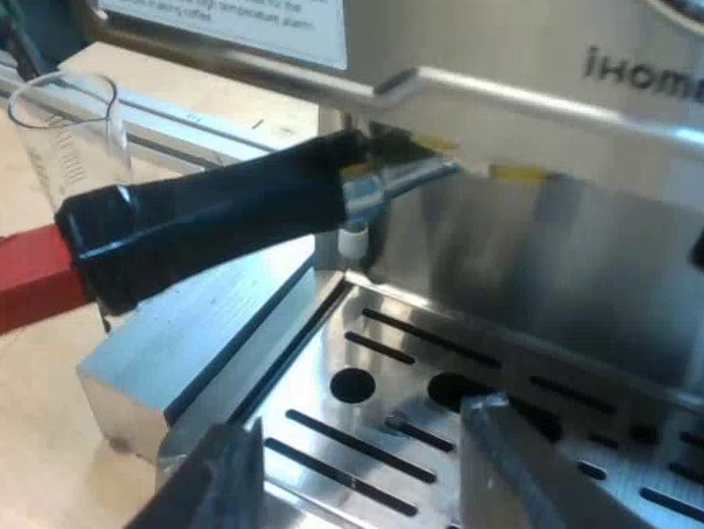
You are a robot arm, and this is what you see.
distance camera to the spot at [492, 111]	173 mm
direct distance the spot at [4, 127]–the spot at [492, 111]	533 mm
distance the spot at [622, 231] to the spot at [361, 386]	122 mm
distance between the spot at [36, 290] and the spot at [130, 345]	137 mm
